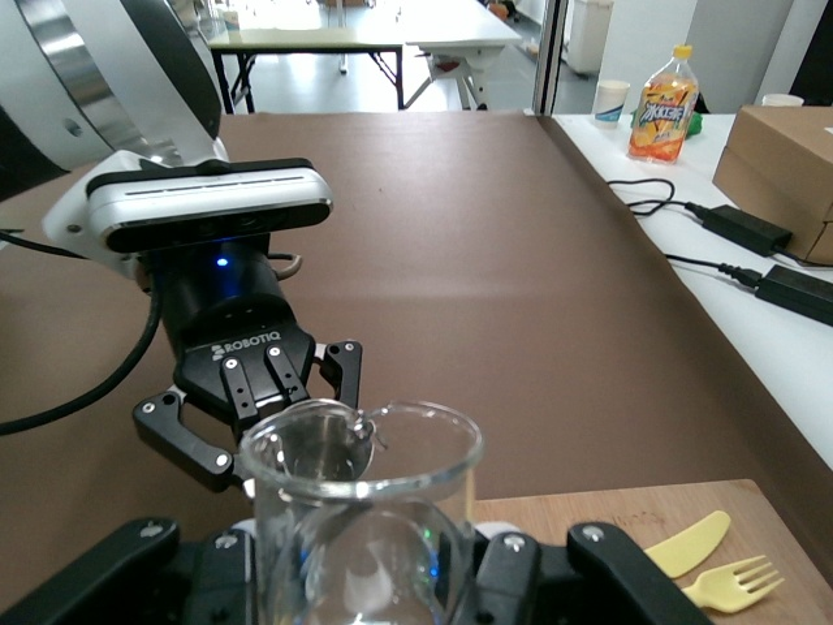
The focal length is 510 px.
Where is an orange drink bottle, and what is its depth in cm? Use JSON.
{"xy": [669, 94], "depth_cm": 90.9}
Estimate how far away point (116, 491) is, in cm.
39.9
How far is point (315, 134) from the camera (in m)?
1.081
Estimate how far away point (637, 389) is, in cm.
49.1
